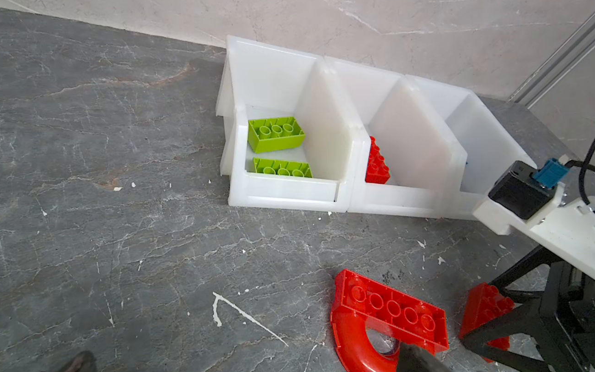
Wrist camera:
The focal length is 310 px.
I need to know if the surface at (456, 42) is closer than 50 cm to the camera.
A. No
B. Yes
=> A. No
